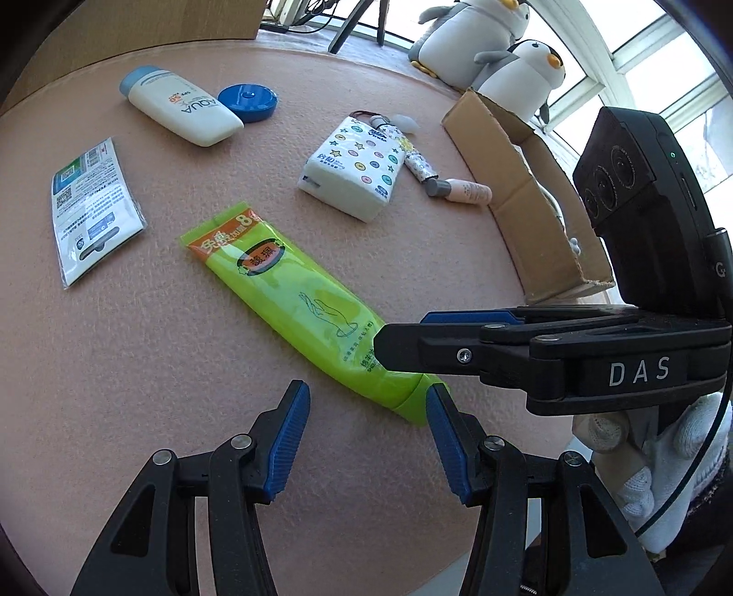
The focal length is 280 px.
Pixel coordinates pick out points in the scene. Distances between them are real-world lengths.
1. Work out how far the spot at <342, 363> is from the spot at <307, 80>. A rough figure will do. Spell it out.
Twenty-eight centimetres
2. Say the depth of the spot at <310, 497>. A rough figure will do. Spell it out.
Eleven centimetres
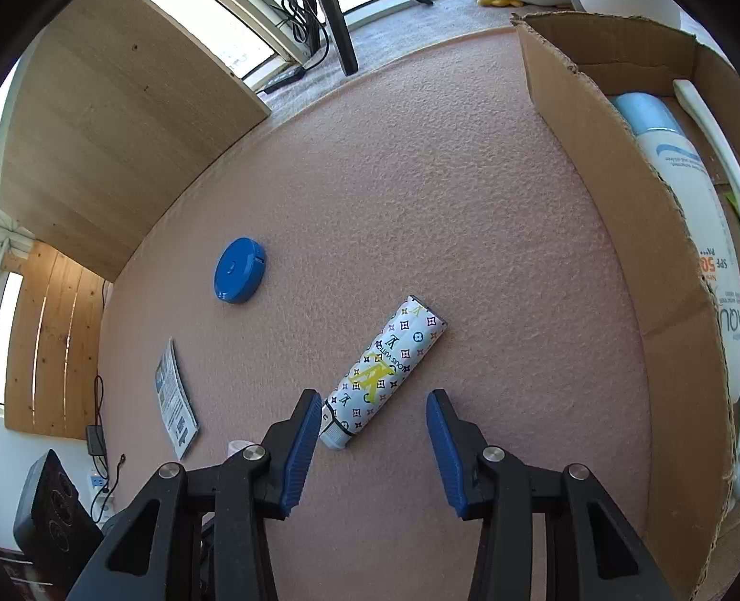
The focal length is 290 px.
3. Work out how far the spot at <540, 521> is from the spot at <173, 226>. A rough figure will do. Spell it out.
Forty-seven centimetres
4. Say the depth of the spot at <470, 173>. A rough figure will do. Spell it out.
Fourteen centimetres
